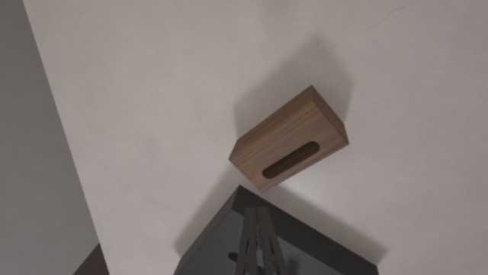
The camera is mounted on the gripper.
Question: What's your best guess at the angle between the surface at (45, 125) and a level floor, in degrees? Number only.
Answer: 90

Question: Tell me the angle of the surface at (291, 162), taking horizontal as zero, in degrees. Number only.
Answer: 89

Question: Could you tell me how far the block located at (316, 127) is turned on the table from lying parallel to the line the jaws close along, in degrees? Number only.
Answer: 43

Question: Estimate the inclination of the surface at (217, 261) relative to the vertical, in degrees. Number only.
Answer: 90

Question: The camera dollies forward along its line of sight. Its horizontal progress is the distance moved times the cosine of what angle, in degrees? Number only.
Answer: 57

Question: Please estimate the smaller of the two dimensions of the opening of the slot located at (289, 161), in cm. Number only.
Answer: 0.9

